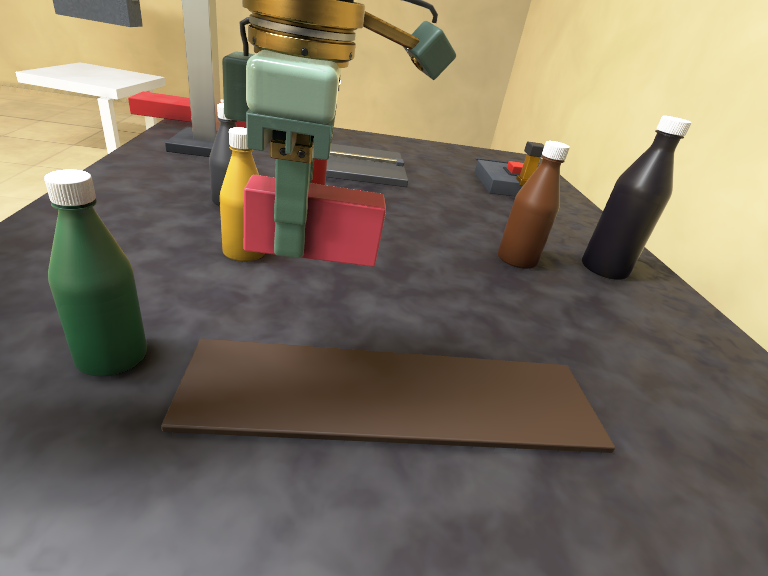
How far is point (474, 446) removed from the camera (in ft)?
1.158

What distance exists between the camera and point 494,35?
367.9 centimetres

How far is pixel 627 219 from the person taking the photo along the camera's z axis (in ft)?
1.950

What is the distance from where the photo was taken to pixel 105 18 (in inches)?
96.01

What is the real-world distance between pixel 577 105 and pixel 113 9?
249.2cm

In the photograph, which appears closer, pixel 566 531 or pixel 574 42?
pixel 566 531

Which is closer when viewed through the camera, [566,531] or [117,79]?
[566,531]

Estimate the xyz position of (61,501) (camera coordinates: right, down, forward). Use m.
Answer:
(-0.200, 0.132, 0.272)

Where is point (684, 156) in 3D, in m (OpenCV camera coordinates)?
(0.903, -0.395, 1.322)

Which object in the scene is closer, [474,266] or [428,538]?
[428,538]

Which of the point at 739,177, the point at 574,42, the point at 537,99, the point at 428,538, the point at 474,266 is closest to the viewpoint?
the point at 428,538

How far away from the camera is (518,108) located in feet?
8.579

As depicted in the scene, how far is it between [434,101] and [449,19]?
63.2 cm

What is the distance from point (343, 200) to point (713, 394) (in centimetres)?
43.2

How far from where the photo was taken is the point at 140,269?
49.0 cm

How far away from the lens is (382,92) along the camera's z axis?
3873 millimetres

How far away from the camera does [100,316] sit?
0.326 metres

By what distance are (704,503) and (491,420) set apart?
0.170 meters

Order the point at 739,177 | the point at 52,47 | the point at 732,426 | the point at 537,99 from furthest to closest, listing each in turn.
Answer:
1. the point at 52,47
2. the point at 537,99
3. the point at 739,177
4. the point at 732,426

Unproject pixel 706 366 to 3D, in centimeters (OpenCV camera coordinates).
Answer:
(36.3, 8.8, 49.5)

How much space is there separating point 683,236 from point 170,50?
393.6 centimetres

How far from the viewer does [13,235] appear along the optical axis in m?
0.509

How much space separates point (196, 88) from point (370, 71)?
3.349m
